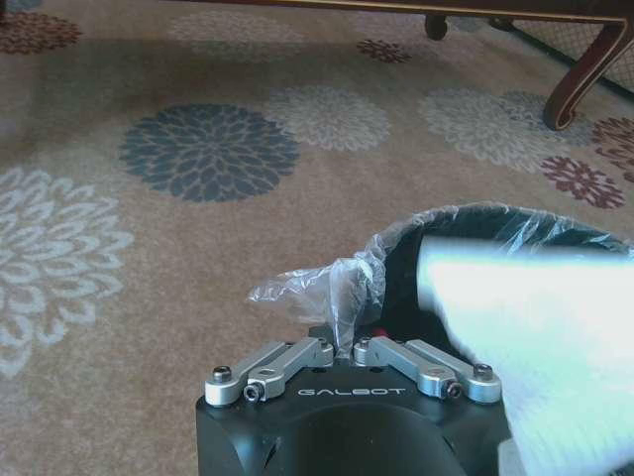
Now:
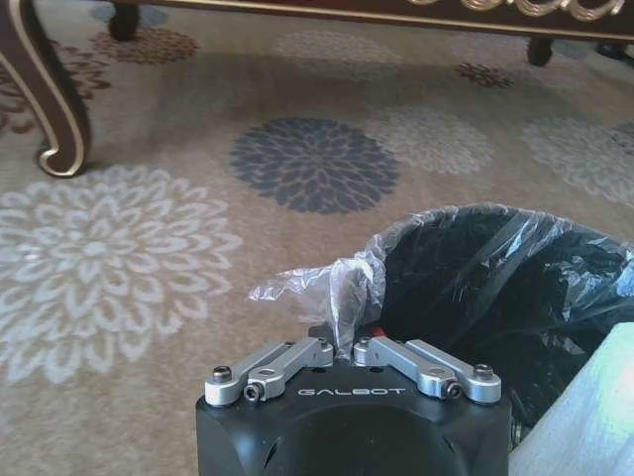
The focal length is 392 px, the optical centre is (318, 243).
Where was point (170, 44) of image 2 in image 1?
[48, 30]
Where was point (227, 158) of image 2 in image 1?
[116, 152]
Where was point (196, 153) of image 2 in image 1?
[81, 149]
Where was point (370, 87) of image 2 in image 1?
[270, 69]
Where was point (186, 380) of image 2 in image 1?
[73, 387]
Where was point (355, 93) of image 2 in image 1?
[254, 76]
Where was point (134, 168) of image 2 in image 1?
[7, 171]
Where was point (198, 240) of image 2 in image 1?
[84, 241]
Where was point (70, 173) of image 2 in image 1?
out of view
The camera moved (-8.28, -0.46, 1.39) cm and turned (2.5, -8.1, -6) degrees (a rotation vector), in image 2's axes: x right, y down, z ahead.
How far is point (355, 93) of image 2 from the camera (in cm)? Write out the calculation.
Same point in image 1: (254, 76)
Lens distortion: small
Without the rotation = (254, 76) rotated by (-2.5, 8.1, 6) degrees = (327, 95)
Parallax in x = 327 − 355 = -28 px
Pixels from centre = 327 − 318 = 9 px
Depth = (focal length × move right − pixels from centre × move ahead) / parallax = (392 × (-8.28) − 9 × 1.39) / (-28) = (-3245.76 − 12.51) / (-28) = -3258.27 / (-28) = 116.4 cm
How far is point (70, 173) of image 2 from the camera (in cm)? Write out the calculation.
Same point in image 1: out of view, so can't triangulate
Depth ≈ 72.5 cm
